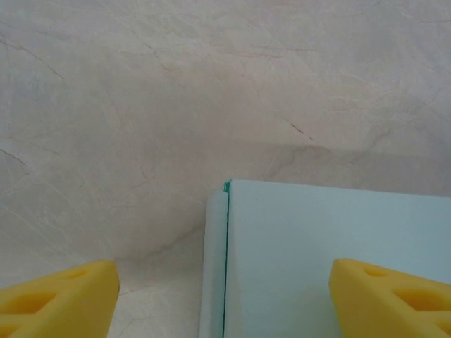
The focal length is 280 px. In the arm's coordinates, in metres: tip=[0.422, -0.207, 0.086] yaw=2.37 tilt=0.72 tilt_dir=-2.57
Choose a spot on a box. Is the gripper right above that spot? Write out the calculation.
Box: pixel (318, 253)
Going straight down, the gripper lands at: (211, 266)
Error right in the picture ~ 0.039 m
Error up in the picture ~ 0.006 m
Picture right, in the arm's axes = (cos(yaw), sin(yaw)) = (cos(2.37), sin(2.37)) = (-0.717, 0.697)
Picture up, in the arm's axes = (-sin(yaw), cos(yaw)) = (-0.697, -0.717)
Move = error right * picture right + error up * picture up = 0.039 * (-0.717, 0.697) + 0.006 * (-0.697, -0.717) = (-0.032, 0.023) m
Target = tip + move = (0.422, -0.207) + (-0.032, 0.023) = (0.390, -0.184) m
Length of the move = sqrt((-0.032)**2 + 0.023**2) = 0.039 m
Lined up (within 0.02 m)? 0.039 >= 0.02, so no
